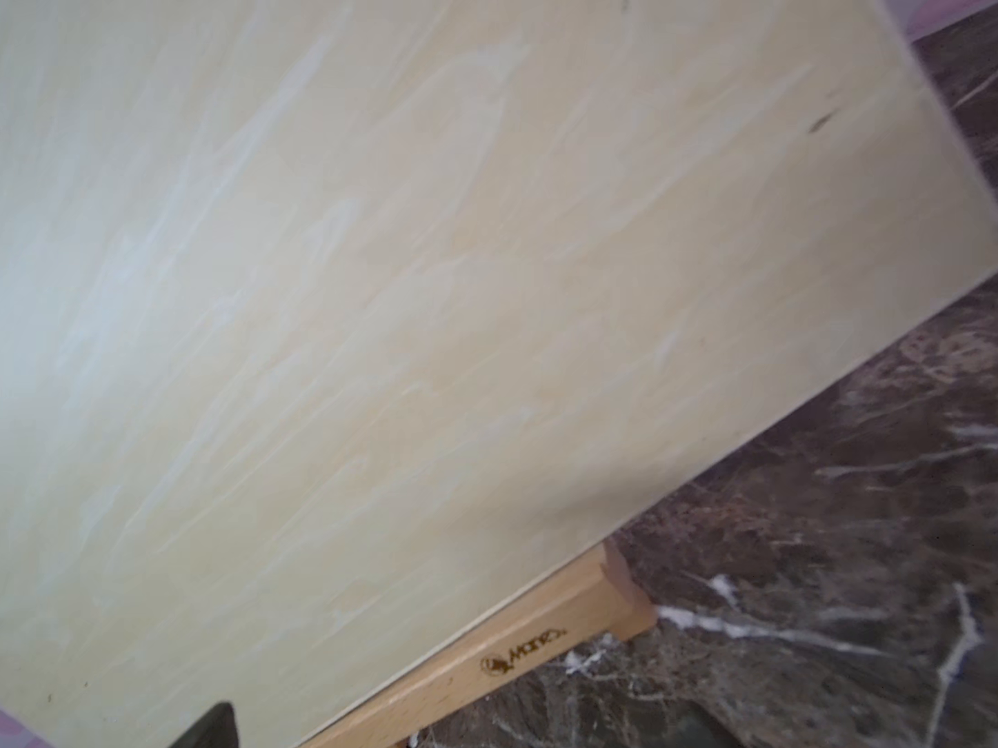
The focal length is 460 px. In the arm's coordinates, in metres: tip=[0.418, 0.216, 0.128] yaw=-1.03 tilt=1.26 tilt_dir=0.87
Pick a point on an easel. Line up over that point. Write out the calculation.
Easel: at (586, 601)
Where the gripper would land: (702, 734)
Offset right in the image ≈ -0.007 m
Offset up in the image ≈ 0.032 m
Image right, in the arm's axes = (cos(yaw), sin(yaw)) = (cos(-1.03), sin(-1.03)) = (0.515, -0.857)
Image up, in the arm's axes = (-sin(yaw), cos(yaw)) = (0.857, 0.515)
Move = offset right × image right + offset up × image up = -0.007 × (0.515, -0.857) + 0.032 × (0.857, 0.515) = (0.024, 0.022) m
Target = tip + move = (0.418, 0.216) + (0.024, 0.022) = (0.442, 0.238) m
Length of the move = √(0.024² + 0.022²) = 0.033 m
Already lined up (within 0.02 m)? 0.033 ≥ 0.02, so no
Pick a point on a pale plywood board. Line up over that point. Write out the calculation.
Pale plywood board: at (283, 308)
Where the gripper would land: (702, 734)
Offset right in the image ≈ -0.033 m
Offset up in the image ≈ 0.097 m
Image right, in the arm's axes = (cos(yaw), sin(yaw)) = (cos(-1.03), sin(-1.03)) = (0.515, -0.857)
Image up, in the arm's axes = (-sin(yaw), cos(yaw)) = (0.857, 0.515)
Move = offset right × image right + offset up × image up = -0.033 × (0.515, -0.857) + 0.097 × (0.857, 0.515) = (0.066, 0.078) m
Target = tip + move = (0.418, 0.216) + (0.066, 0.078) = (0.484, 0.294) m
Length of the move = √(0.066² + 0.078²) = 0.102 m
Already lined up (within 0.02 m)? 0.102 ≥ 0.02, so no
